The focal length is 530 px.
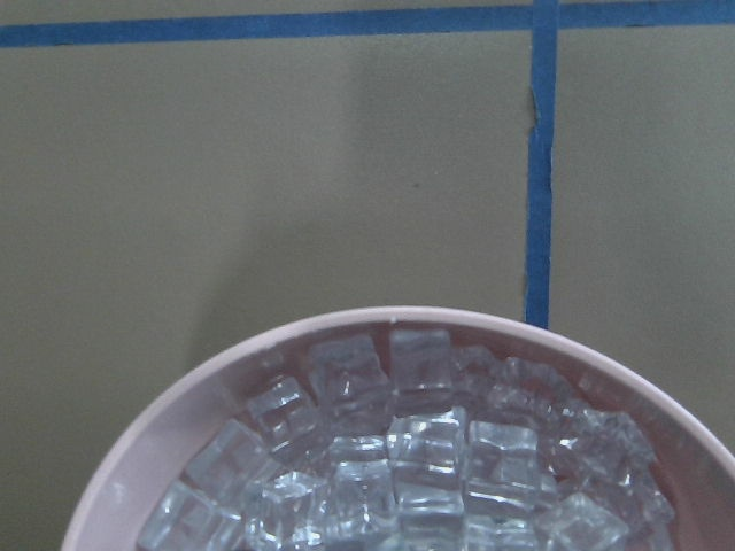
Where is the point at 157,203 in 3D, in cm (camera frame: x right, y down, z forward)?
(-9.5, -3.2, 24.0)

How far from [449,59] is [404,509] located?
17.5 centimetres

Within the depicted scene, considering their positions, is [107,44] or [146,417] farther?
[107,44]

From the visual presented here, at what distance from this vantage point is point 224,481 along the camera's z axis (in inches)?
7.28

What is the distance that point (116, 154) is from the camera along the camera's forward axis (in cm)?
24.1

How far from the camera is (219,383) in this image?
6.04 inches

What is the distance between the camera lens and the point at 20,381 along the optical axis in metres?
0.25

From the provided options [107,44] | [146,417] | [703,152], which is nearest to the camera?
[146,417]

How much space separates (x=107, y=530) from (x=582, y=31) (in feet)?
0.81

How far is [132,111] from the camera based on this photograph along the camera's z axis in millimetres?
239

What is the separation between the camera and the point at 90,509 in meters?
0.14

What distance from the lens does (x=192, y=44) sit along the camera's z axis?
23.5 cm

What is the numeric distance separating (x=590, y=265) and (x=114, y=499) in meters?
0.19

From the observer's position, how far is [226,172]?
0.773ft

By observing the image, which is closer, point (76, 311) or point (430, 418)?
point (430, 418)

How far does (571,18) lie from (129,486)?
0.23 meters

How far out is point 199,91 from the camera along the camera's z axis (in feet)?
0.77

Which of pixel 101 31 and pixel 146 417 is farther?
pixel 101 31

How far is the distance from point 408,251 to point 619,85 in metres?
0.11

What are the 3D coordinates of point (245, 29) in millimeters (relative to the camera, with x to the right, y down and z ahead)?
(-54, -107, 232)

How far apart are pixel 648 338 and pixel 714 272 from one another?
3.7 centimetres

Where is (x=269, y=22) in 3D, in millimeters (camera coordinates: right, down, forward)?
(-43, -109, 231)

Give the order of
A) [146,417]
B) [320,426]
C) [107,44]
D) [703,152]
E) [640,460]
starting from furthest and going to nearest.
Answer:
[107,44] > [703,152] > [320,426] > [640,460] > [146,417]
